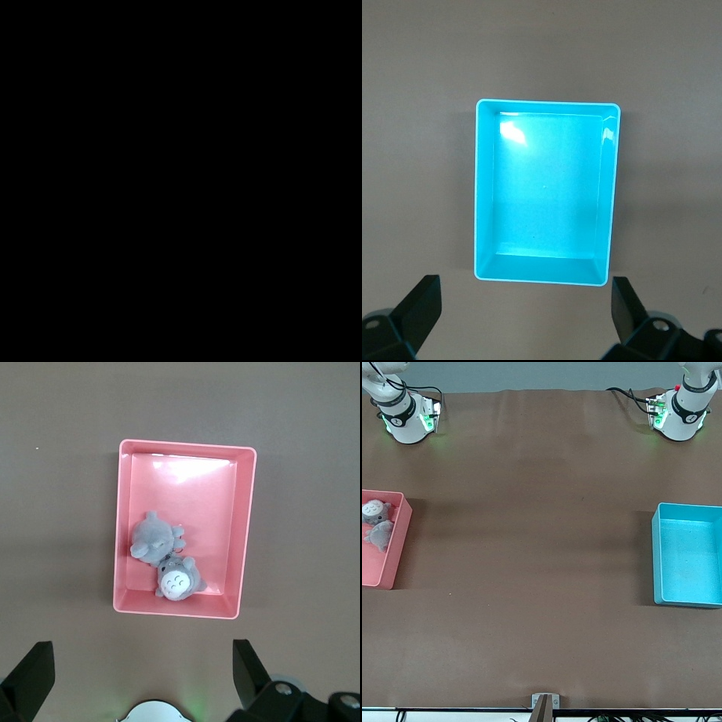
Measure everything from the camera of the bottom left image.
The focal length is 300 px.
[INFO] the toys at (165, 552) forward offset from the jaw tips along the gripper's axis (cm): 44.5
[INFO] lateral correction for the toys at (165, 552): right
